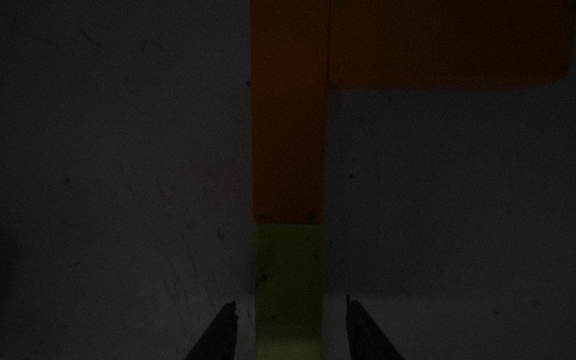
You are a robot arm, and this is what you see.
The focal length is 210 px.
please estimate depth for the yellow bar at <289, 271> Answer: 3.5in
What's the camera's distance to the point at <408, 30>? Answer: 3.2in
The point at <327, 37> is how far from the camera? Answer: 3.2in
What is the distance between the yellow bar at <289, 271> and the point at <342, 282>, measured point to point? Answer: 1.2in
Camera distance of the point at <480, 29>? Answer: 3.2in
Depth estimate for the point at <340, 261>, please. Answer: 4.0in
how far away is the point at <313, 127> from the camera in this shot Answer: 3.3in
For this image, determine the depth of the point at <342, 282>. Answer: 4.1in
